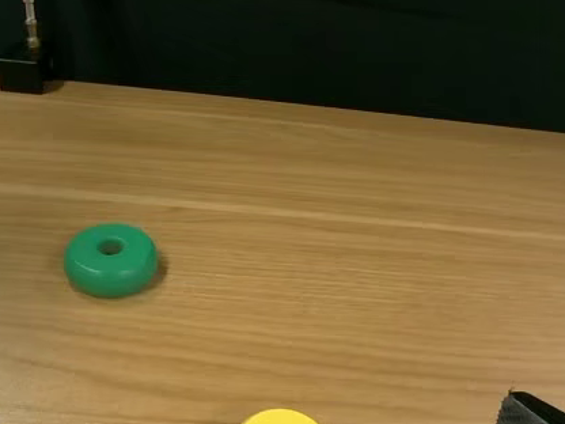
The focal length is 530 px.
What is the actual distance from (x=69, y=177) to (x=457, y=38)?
509 millimetres

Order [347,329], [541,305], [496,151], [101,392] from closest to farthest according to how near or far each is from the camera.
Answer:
[101,392] → [347,329] → [541,305] → [496,151]

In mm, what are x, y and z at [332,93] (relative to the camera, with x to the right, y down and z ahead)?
(65, -159, 720)

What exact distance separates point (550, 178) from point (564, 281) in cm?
17.5

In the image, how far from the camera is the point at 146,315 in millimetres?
305

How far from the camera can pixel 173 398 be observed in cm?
26.1

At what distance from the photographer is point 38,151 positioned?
0.444 metres

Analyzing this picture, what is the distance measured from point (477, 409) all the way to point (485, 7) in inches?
21.15

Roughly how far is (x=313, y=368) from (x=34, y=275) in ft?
0.594

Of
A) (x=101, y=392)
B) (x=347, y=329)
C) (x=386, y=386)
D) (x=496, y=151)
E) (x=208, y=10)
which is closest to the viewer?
(x=101, y=392)

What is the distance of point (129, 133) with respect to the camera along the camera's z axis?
0.494 meters

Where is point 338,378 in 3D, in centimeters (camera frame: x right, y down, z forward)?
(3.1, 9.1, 28.9)

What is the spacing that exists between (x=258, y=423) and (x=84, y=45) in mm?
611

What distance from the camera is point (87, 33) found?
68.2 cm

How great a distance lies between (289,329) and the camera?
1.033ft

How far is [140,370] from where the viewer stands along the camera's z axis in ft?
0.892

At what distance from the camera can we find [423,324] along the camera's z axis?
33.7cm

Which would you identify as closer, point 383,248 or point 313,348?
point 313,348

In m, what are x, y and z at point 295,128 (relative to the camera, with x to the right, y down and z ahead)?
(0.012, -0.086, 0.554)

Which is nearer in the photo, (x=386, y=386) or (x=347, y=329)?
(x=386, y=386)

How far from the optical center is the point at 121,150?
1.531ft

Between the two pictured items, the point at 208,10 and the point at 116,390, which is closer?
the point at 116,390

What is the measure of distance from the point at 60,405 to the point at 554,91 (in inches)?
27.83
